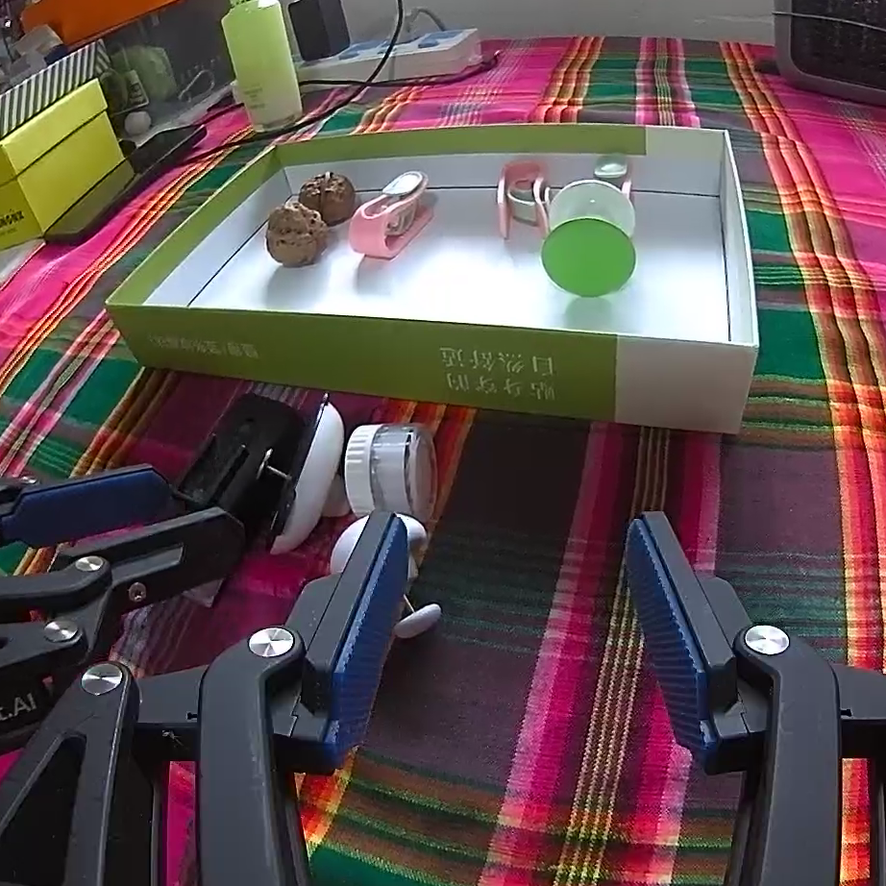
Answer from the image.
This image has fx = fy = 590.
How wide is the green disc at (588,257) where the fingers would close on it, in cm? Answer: The green disc at (588,257): about 3.4cm.
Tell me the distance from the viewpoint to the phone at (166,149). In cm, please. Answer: Somewhere near 41.2cm.
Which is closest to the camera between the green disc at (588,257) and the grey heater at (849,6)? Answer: Looks like the green disc.
